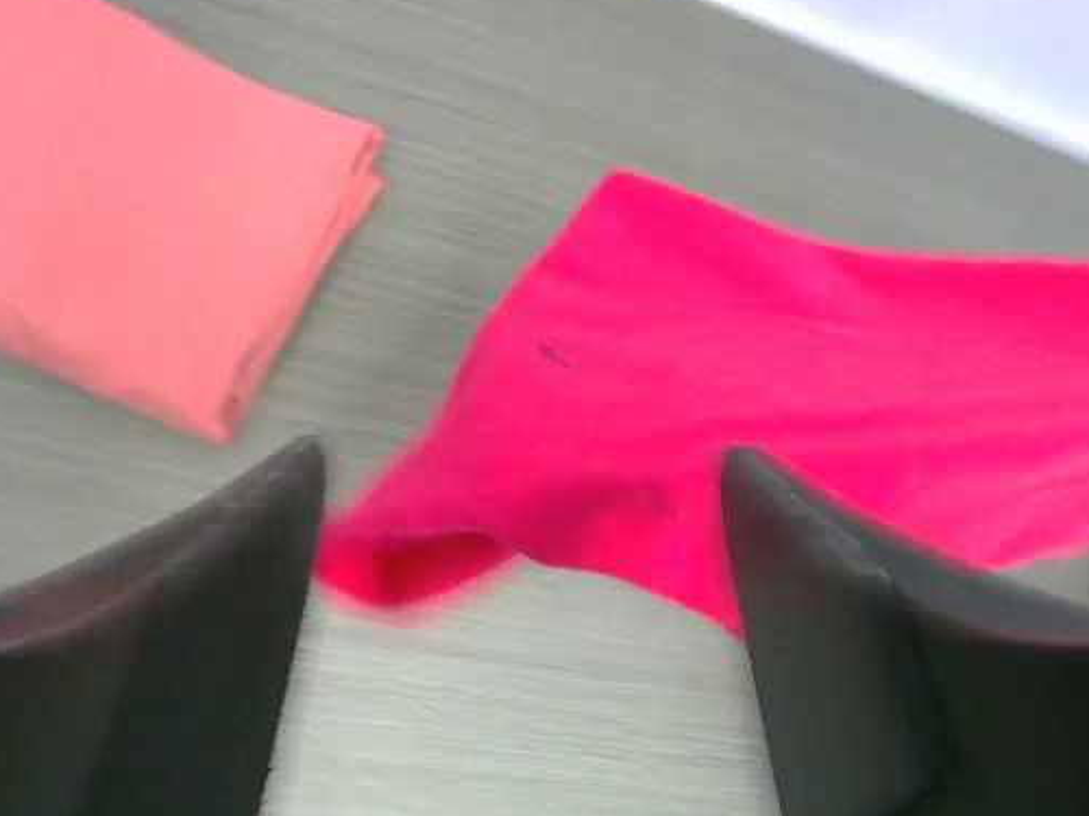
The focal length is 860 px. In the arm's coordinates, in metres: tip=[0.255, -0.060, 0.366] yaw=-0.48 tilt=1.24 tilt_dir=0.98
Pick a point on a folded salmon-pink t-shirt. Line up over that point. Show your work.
Folded salmon-pink t-shirt: at (92, 244)
Spot straight below the gripper: (333, 599)
Error right in the image ≈ -0.143 m
Error up in the image ≈ 0.176 m
Image right, in the arm's axes = (cos(yaw), sin(yaw)) = (cos(-0.48), sin(-0.48)) = (0.887, -0.462)
Image up, in the arm's axes = (-sin(yaw), cos(yaw)) = (0.462, 0.887)
Move = error right * image right + error up * image up = -0.143 * (0.887, -0.462) + 0.176 * (0.462, 0.887) = (-0.046, 0.222) m
Goal = tip + move = (0.255, -0.060) + (-0.046, 0.222) = (0.209, 0.162) m
Distance to move = sqrt((-0.046)^2 + 0.222^2) = 0.227 m
Lined up before the move (within 0.02 m)? 0.227 >= 0.02, so no
